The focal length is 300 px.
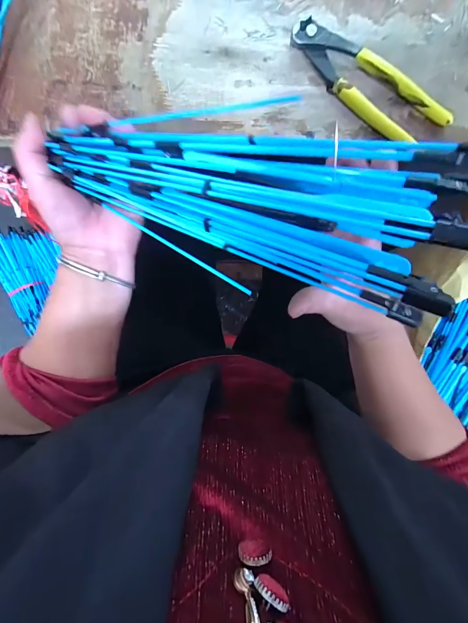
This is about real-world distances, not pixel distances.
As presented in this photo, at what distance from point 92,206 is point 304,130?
20.5 centimetres

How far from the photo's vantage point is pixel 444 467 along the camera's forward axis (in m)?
0.249

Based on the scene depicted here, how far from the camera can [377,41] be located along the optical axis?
0.293 m

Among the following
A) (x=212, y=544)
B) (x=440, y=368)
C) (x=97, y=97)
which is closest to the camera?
(x=212, y=544)

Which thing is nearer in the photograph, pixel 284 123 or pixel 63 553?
pixel 63 553

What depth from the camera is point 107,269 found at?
9.37 inches

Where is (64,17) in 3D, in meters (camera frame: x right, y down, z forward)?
(-0.158, -0.275, 0.281)

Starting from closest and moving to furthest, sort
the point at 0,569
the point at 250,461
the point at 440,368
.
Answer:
the point at 0,569
the point at 250,461
the point at 440,368

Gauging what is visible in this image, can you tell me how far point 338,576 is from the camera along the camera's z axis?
0.431 feet

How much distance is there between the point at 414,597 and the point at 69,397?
0.239 meters

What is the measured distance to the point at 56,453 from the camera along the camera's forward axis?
0.163 metres

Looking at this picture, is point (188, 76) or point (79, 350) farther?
point (188, 76)

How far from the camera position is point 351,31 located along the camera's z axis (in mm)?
292

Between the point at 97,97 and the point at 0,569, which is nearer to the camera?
the point at 0,569

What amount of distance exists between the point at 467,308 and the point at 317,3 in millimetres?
419

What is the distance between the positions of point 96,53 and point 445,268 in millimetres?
451

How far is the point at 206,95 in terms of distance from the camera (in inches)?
11.17

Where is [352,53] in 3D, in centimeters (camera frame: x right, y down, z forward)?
(11.0, -23.9, 27.8)

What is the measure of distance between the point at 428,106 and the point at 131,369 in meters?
0.453

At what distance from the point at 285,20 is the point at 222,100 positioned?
0.329 feet

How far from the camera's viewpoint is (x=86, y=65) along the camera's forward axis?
0.917 ft

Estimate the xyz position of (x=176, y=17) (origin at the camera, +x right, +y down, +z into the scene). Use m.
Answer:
(-0.055, -0.279, 0.285)

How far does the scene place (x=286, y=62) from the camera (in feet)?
0.942
